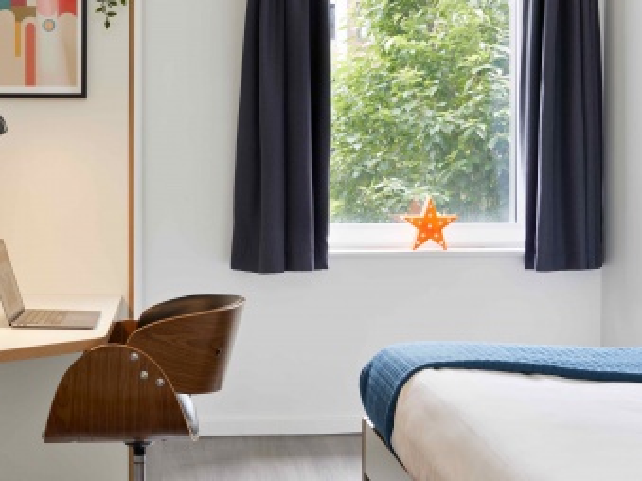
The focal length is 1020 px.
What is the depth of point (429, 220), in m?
4.824
